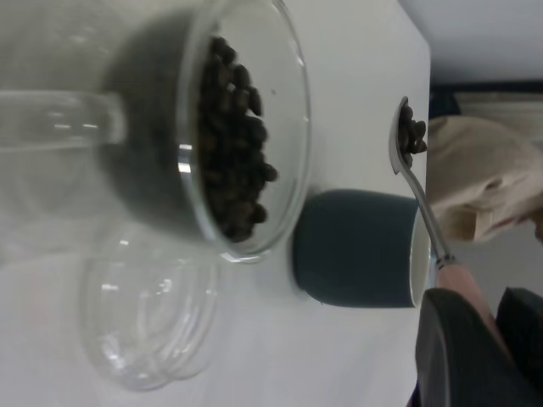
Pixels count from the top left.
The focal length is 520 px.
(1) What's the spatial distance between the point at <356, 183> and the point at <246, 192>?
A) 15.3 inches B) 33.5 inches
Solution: A
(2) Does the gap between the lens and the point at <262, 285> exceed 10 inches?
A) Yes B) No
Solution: A
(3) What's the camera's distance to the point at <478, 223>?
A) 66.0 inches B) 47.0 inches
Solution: B
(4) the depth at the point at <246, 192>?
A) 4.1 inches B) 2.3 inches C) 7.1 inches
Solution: C
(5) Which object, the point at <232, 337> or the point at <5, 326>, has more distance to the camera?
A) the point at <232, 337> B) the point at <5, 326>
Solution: A
